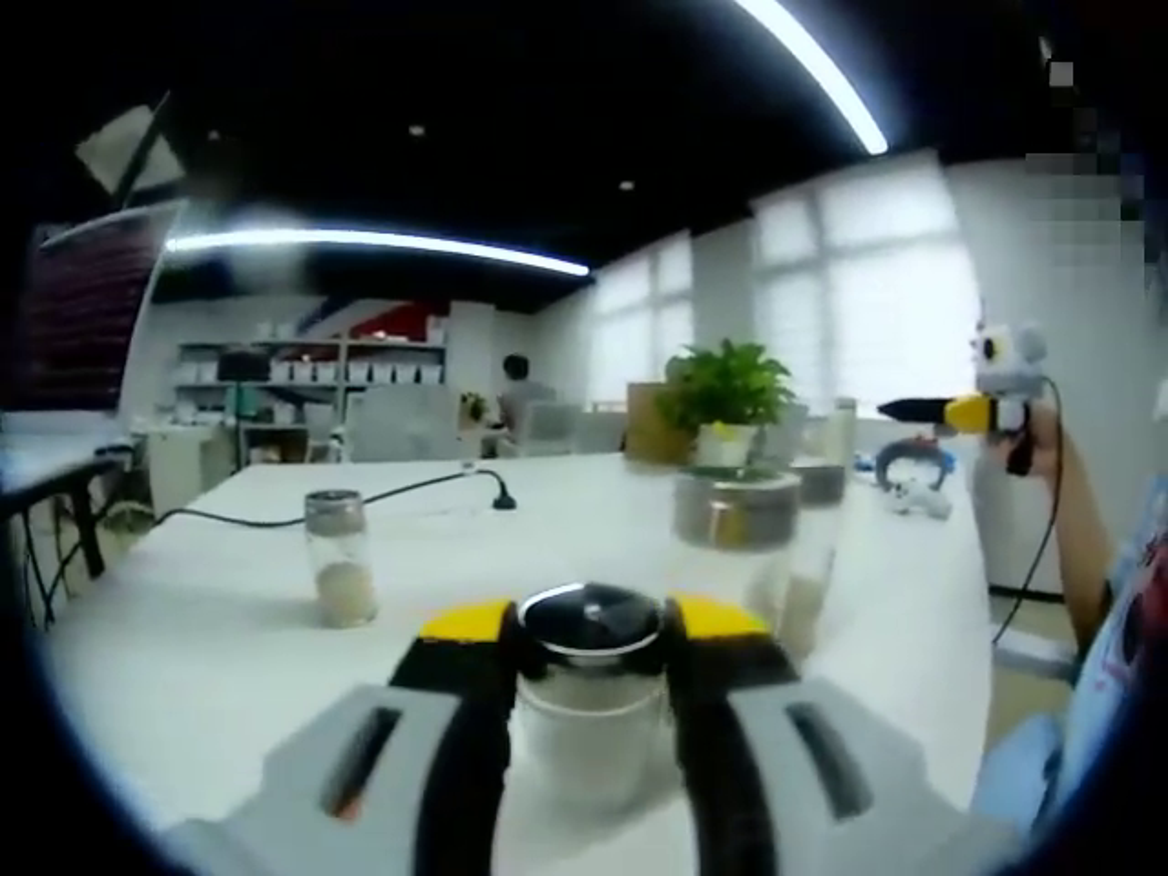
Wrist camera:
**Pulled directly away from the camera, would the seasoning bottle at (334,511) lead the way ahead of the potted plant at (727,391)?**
no

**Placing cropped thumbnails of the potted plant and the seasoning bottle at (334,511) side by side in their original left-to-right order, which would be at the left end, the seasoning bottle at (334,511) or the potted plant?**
the seasoning bottle

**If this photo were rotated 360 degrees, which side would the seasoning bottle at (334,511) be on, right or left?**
left

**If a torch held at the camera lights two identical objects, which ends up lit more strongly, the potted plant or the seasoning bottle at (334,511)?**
the seasoning bottle

